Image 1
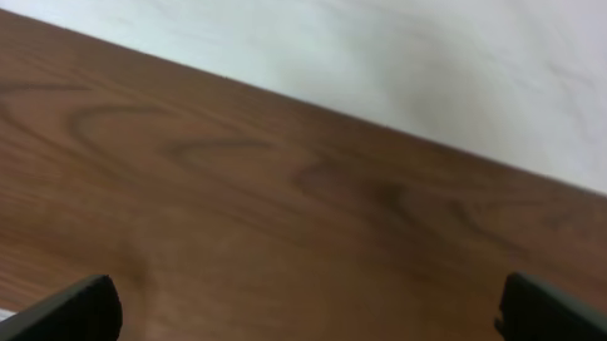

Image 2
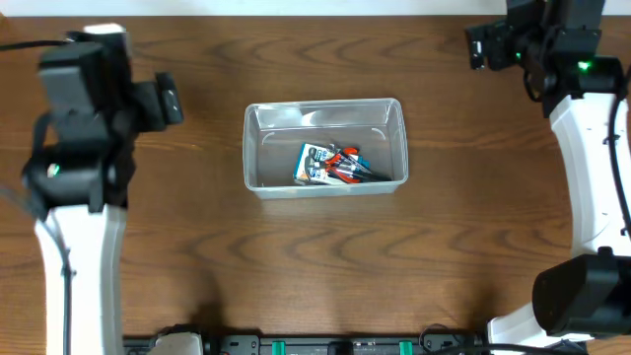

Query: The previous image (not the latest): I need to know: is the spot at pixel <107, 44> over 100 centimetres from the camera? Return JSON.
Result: {"value": false}
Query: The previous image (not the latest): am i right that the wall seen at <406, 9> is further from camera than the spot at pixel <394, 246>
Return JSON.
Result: {"value": false}
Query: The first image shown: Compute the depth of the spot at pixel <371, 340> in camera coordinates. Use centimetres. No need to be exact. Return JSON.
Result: {"value_cm": 37}
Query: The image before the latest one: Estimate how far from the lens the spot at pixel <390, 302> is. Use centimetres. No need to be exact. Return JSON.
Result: {"value_cm": 39}
